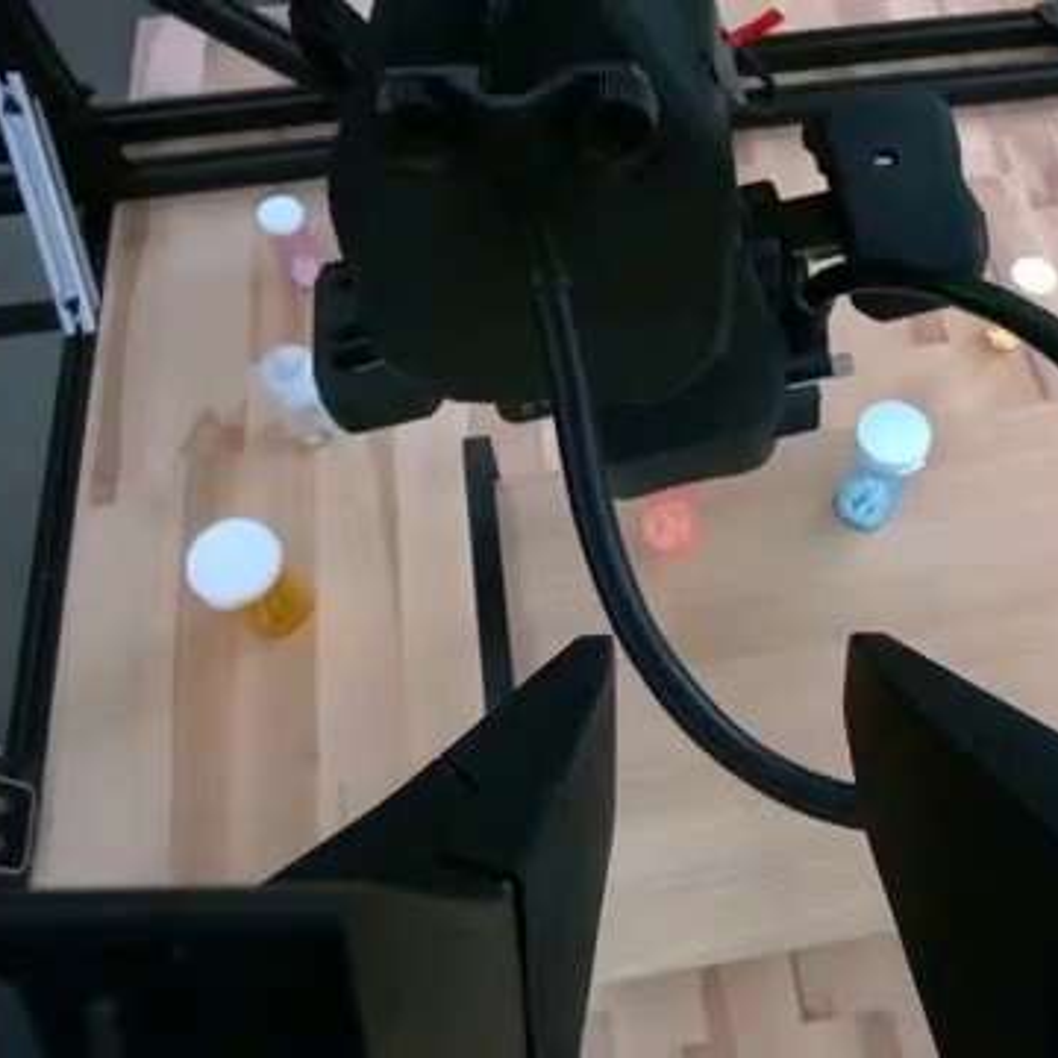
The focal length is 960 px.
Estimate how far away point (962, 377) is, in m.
0.598
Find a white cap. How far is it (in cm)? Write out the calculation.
Location: (233, 559)
Edge pixels: (199, 596), (266, 530)
Apparent span = √((266 − 199)² + (596 − 530)²) = 94 px
Actual span ≈ 4.5 cm
Depth = focal length × actual span ÷ apparent span = 960 × 4.5 ÷ 94 = 46.0 cm
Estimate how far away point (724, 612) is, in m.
0.377
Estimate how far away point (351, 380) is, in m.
0.249
